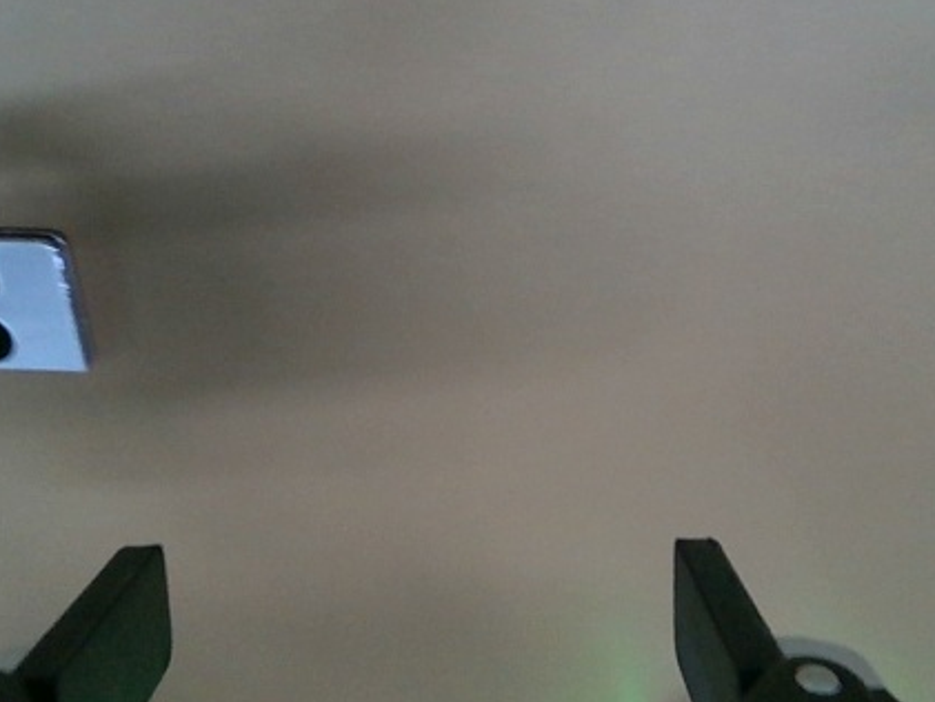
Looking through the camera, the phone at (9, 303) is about 18.7 inches away.
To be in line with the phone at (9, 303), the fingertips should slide 9.7 inches left.
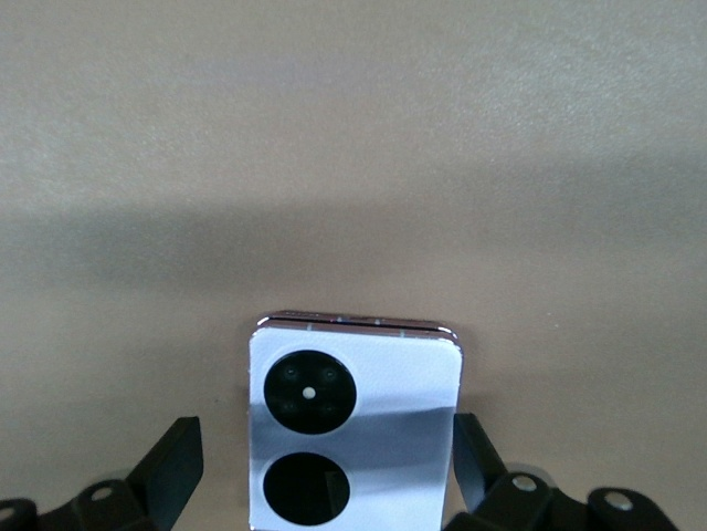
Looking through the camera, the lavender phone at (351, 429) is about 6.0 inches away.
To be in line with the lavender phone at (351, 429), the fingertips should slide 0.4 inches right.
